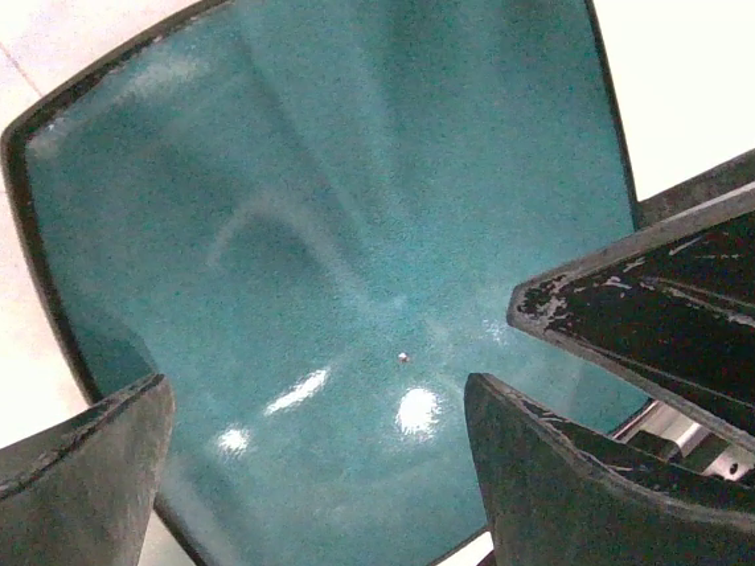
Prompt: Can you tell me the distance from the gripper's fingers to the dark teal plate at column 300, row 179? Answer in a sentence.
Response: The gap between the jaw tips and the dark teal plate at column 300, row 179 is about 6.4 centimeters.

